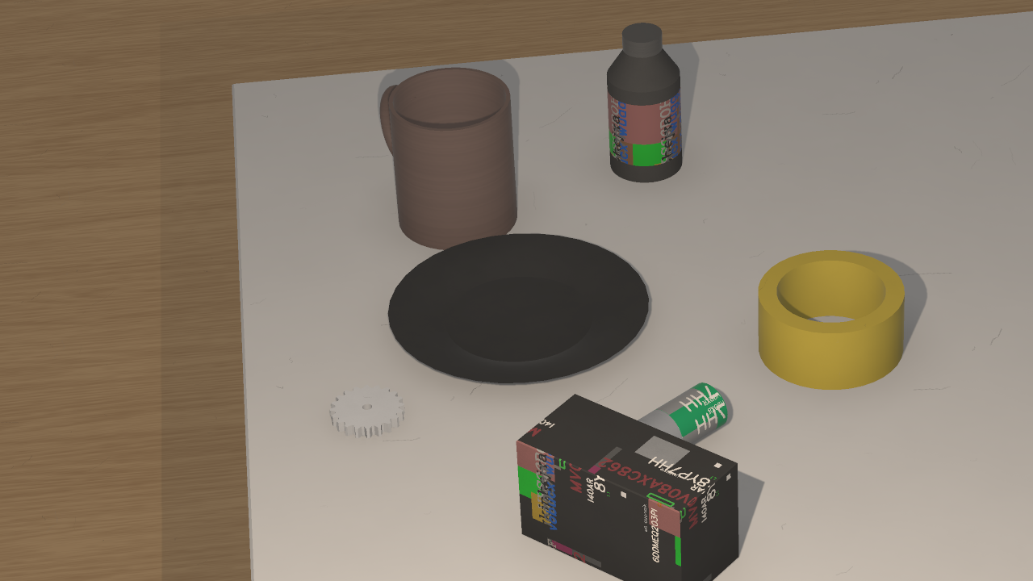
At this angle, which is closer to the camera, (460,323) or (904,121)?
(460,323)

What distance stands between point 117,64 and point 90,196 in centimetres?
31.7

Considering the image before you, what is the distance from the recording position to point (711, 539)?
2.057m

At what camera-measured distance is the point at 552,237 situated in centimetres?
238.6

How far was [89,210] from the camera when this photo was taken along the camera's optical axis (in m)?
3.967

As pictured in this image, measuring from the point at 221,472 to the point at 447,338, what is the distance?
125.6cm

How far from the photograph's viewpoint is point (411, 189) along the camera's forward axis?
239.0cm

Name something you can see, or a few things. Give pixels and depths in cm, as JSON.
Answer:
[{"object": "battery", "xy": [690, 414], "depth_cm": 217.6}]

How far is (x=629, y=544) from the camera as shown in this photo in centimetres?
205.9

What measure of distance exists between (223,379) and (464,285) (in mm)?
1341

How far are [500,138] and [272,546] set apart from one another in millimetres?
400

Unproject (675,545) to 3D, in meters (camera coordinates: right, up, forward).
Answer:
(0.100, -0.160, 2.030)

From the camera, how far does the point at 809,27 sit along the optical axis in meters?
4.242

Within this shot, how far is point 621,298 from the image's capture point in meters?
2.323

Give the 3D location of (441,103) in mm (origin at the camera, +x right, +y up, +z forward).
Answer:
(-57, 140, 2433)

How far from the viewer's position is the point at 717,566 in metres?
2.076

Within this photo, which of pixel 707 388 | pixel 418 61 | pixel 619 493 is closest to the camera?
pixel 619 493

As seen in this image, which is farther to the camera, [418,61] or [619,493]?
[418,61]
